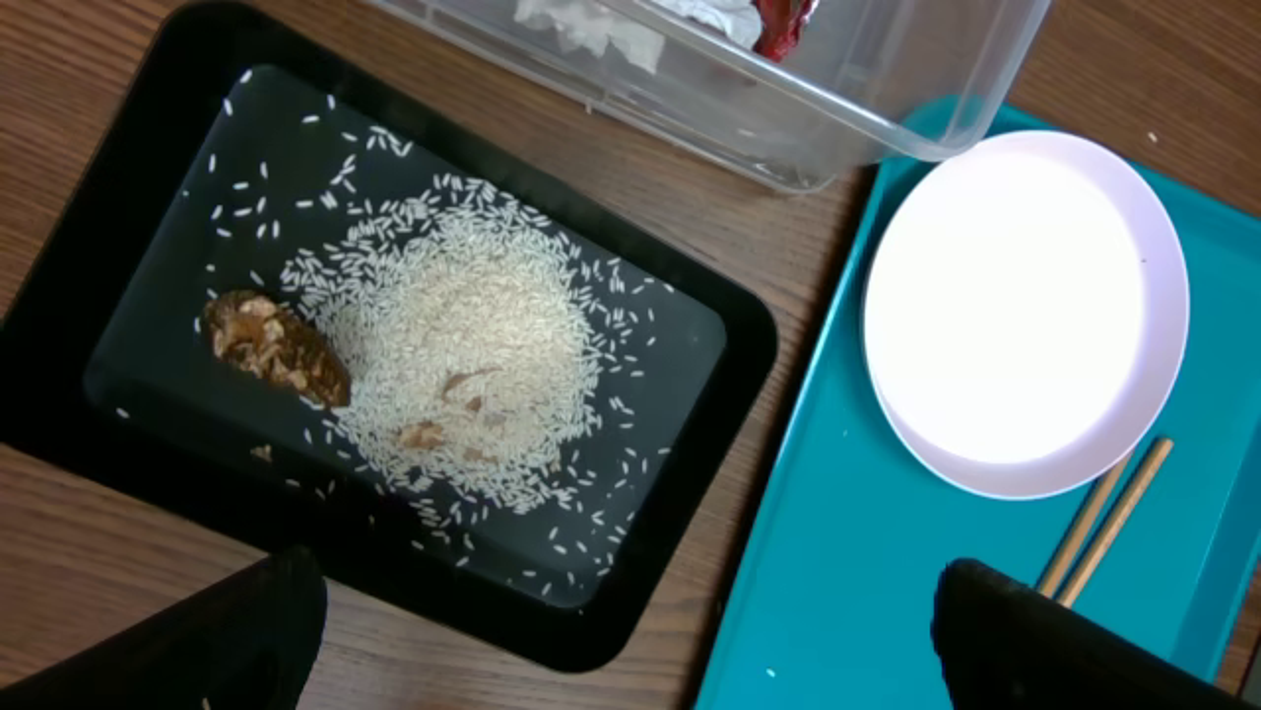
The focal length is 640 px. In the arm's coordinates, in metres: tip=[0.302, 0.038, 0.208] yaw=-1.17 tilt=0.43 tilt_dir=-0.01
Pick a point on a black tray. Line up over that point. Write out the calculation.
Black tray: pixel (103, 348)
Going straight down, the gripper lands at: (549, 399)
Error right in the image ≈ -0.189 m
Error up in the image ≈ 0.024 m
Image right, in the arm's axes = (cos(yaw), sin(yaw)) = (cos(-1.17), sin(-1.17)) = (0.390, -0.921)
Image up, in the arm's axes = (-sin(yaw), cos(yaw)) = (0.921, 0.390)
Move = error right · image right + error up · image up = -0.189 · (0.390, -0.921) + 0.024 · (0.921, 0.390) = (-0.052, 0.183) m
Target = tip + move = (0.302, 0.038) + (-0.052, 0.183) = (0.250, 0.221) m
Length of the move = √((-0.052)² + 0.183²) = 0.190 m
Lined up before the move (within 0.02 m)? 0.190 ≥ 0.02, so no
